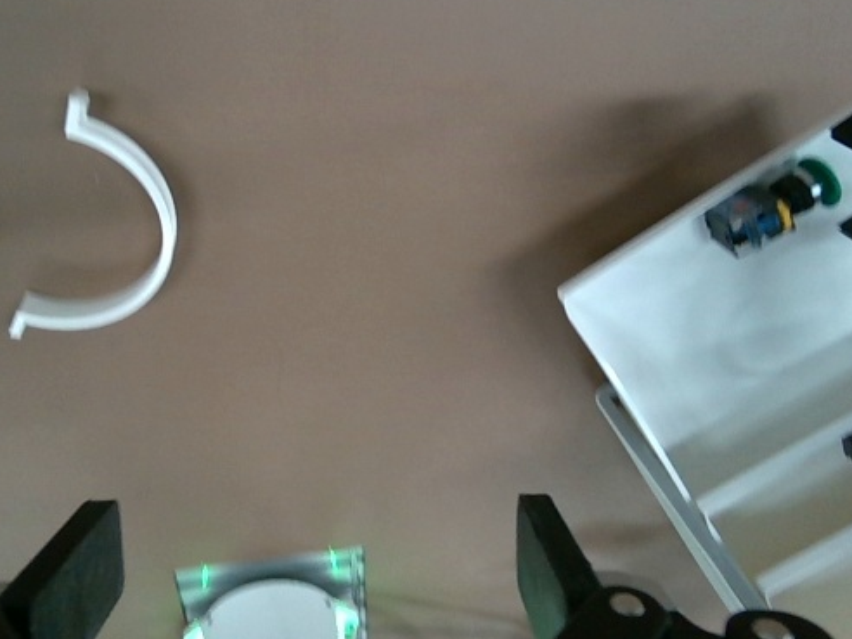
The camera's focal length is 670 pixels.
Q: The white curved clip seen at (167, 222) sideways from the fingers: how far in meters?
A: Left 0.132 meters
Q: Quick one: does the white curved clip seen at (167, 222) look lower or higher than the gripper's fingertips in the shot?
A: Higher
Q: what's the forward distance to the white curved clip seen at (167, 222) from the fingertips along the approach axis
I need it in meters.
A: 0.321 meters
